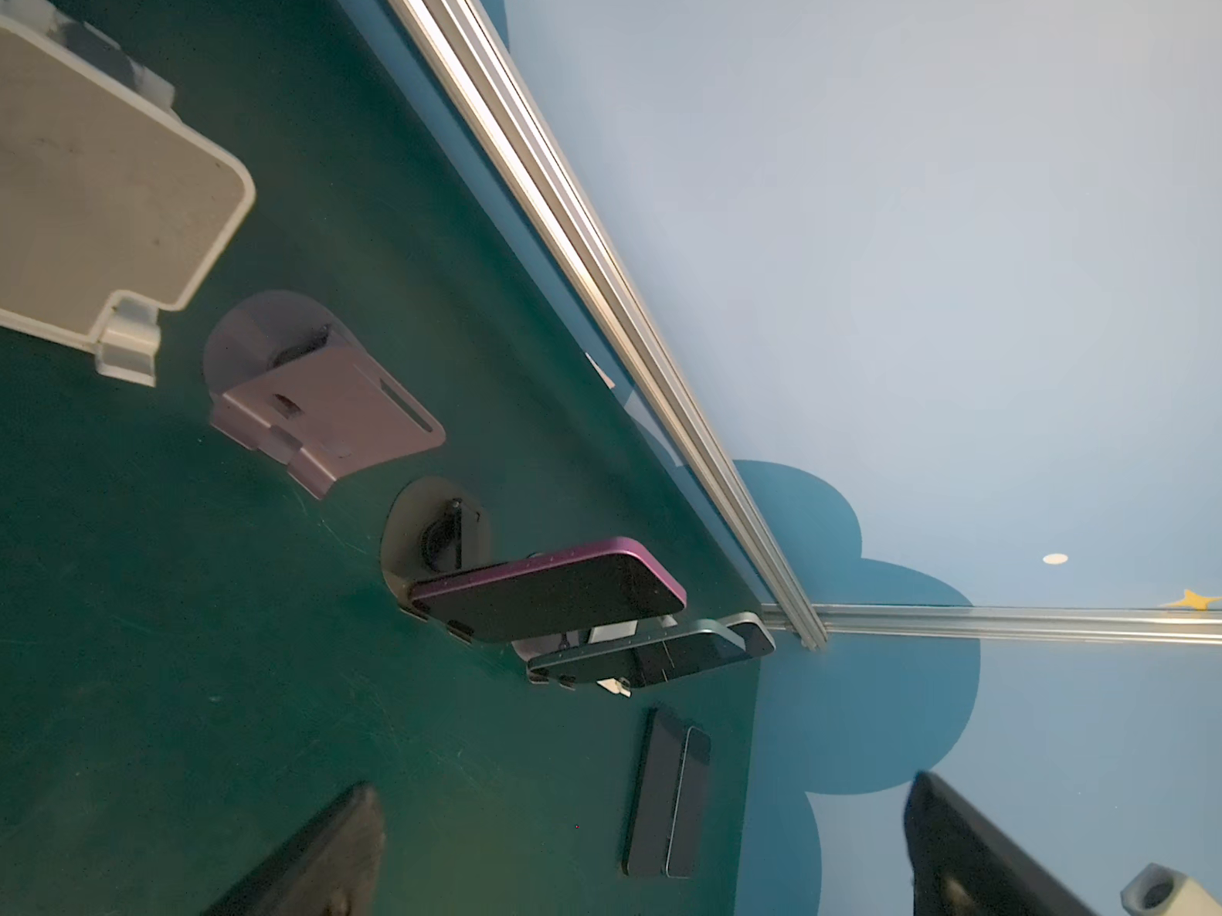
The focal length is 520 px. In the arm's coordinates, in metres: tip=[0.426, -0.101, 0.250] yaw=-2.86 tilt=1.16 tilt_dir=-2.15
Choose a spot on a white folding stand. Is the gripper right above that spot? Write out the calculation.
White folding stand: at (72, 181)
Going straight down, the gripper lands at: (129, 701)
Error right in the picture ≈ -0.053 m
Error up in the picture ≈ 0.149 m
Picture right, in the arm's axes = (cos(yaw), sin(yaw)) = (cos(-2.86), sin(-2.86)) = (-0.961, -0.278)
Picture up, in the arm's axes = (-sin(yaw), cos(yaw)) = (0.278, -0.961)
Move = error right × picture right + error up × picture up = -0.053 × (-0.961, -0.278) + 0.149 × (0.278, -0.961) = (0.092, -0.128) m
Goal = tip + move = (0.426, -0.101) + (0.092, -0.128) = (0.518, -0.229) m
Distance to move = √(0.092² + (-0.128)²) = 0.158 m
Lined up (within 0.02 m)? 0.158 ≥ 0.02, so no
